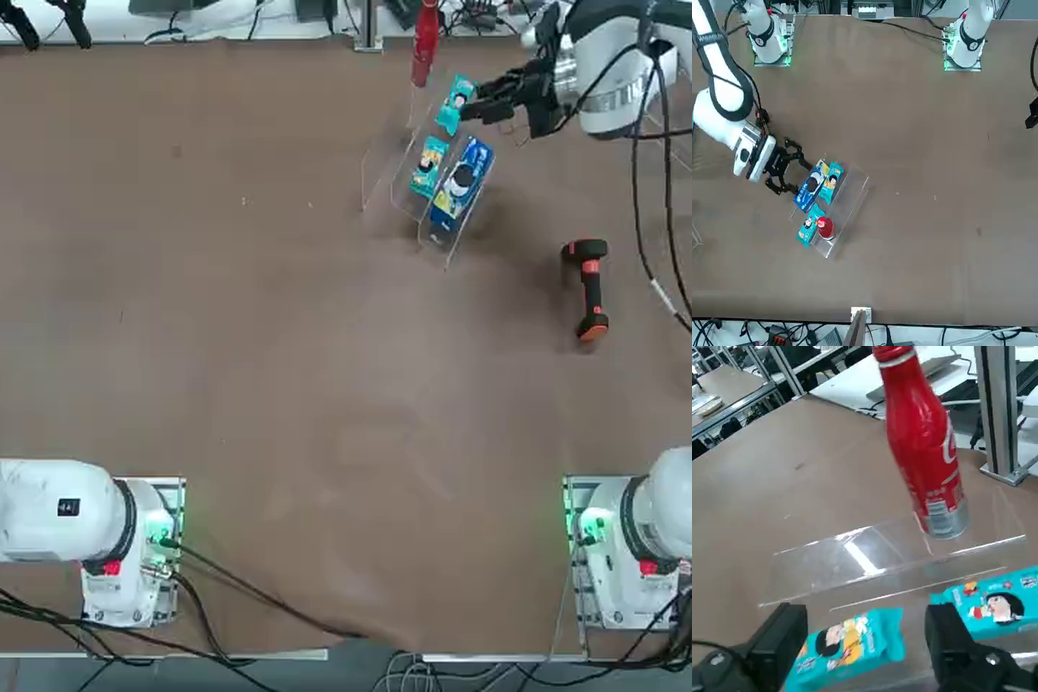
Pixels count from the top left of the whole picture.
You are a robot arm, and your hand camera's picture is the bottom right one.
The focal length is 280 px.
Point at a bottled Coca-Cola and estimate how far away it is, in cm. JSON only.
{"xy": [924, 443], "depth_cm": 20.7}
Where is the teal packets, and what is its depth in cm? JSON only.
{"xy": [1007, 602], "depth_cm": 23.8}
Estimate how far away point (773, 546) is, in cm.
61.9
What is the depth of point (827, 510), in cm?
64.2
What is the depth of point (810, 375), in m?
1.984
